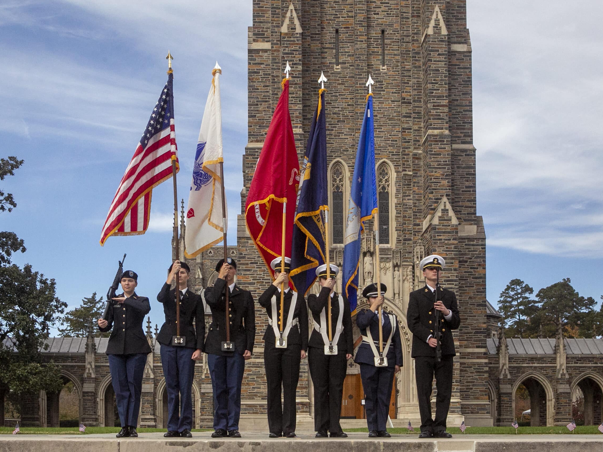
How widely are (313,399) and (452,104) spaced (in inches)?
394

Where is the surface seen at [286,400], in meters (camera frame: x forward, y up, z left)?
(9.70, -1.95, 0.17)

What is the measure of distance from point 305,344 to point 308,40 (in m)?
18.6

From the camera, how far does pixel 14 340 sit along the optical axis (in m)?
33.8

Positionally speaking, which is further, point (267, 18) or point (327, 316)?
point (267, 18)

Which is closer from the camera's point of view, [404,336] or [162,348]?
[162,348]

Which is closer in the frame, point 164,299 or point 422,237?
point 164,299

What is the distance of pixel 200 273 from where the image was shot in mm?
37377

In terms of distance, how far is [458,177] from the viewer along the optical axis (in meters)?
26.7

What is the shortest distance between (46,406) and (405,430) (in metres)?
21.3

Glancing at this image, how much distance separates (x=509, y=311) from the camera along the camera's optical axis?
233 feet

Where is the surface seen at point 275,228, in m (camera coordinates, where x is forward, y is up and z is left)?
(10.76, -0.04, 0.33)

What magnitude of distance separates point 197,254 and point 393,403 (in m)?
16.0

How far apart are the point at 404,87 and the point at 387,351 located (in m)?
17.8

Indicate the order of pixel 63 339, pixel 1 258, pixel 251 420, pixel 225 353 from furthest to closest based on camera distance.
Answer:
1. pixel 63 339
2. pixel 1 258
3. pixel 251 420
4. pixel 225 353

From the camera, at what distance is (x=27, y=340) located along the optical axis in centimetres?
3090

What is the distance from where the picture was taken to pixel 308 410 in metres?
24.3

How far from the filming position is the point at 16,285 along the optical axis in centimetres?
3136

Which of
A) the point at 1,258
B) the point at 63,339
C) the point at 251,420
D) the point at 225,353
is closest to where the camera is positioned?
the point at 225,353

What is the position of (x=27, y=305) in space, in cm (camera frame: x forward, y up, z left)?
(3082, -284, 972)

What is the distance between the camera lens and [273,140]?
1109cm

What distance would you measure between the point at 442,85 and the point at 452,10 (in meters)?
3.12

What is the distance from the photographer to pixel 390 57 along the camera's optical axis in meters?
27.3
